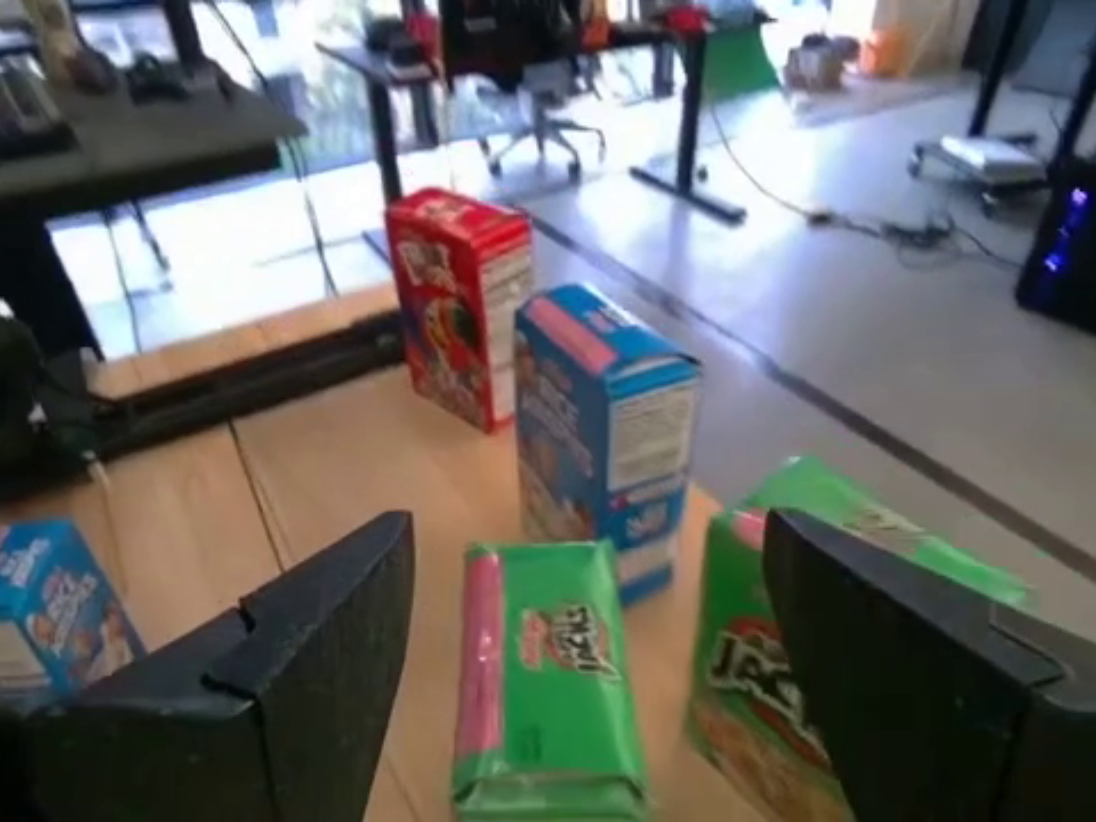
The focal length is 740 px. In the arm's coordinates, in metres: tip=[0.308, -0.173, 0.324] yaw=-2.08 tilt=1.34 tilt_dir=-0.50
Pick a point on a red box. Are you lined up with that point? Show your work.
Red box: pixel (460, 240)
Going straight down, the gripper lands at: (594, 776)
Gap right in the picture ≈ -0.047 m
Gap up in the picture ≈ 0.273 m
Picture right, in the arm's axes = (cos(yaw), sin(yaw)) = (cos(-2.08), sin(-2.08)) = (-0.487, -0.873)
Picture up, in the arm's axes = (-sin(yaw), cos(yaw)) = (0.873, -0.487)
Move = gap right × picture right + gap up × picture up = -0.047 × (-0.487, -0.873) + 0.273 × (0.873, -0.487) = (0.261, -0.092) m
Goal = tip + move = (0.308, -0.173) + (0.261, -0.092) = (0.569, -0.265) m
Distance to move = √(0.261² + (-0.092)²) = 0.277 m
Lined up (within 0.02 m)? 0.277 ≥ 0.02, so no
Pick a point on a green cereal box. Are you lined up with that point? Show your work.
Green cereal box: pixel (546, 743)
Going straight down, the gripper lands at: (594, 776)
Gap right in the picture ≈ -0.008 m
Gap up in the picture ≈ 0.007 m
Picture right, in the arm's axes = (cos(yaw), sin(yaw)) = (cos(-2.08), sin(-2.08)) = (-0.487, -0.873)
Picture up, in the arm's axes = (-sin(yaw), cos(yaw)) = (0.873, -0.487)
Move = gap right × picture right + gap up × picture up = -0.008 × (-0.487, -0.873) + 0.007 × (0.873, -0.487) = (0.010, 0.004) m
Goal = tip + move = (0.308, -0.173) + (0.010, 0.004) = (0.318, -0.169) m
Distance to move = √(0.010² + 0.004²) = 0.011 m
Lined up (within 0.02 m)? 0.011 < 0.02, so yes
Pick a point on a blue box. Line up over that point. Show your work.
Blue box: pixel (608, 384)
Going straight down, the gripper lands at: (594, 776)
Gap right in the picture ≈ 0.014 m
Gap up in the picture ≈ 0.136 m
Picture right, in the arm's axes = (cos(yaw), sin(yaw)) = (cos(-2.08), sin(-2.08)) = (-0.487, -0.873)
Picture up, in the arm's axes = (-sin(yaw), cos(yaw)) = (0.873, -0.487)
Move = gap right × picture right + gap up × picture up = 0.014 × (-0.487, -0.873) + 0.136 × (0.873, -0.487) = (0.112, -0.078) m
Goal = tip + move = (0.308, -0.173) + (0.112, -0.078) = (0.420, -0.251) m
Distance to move = √(0.112² + (-0.078)²) = 0.136 m
Lined up before moving (within 0.02 m)? 0.136 ≥ 0.02, so no
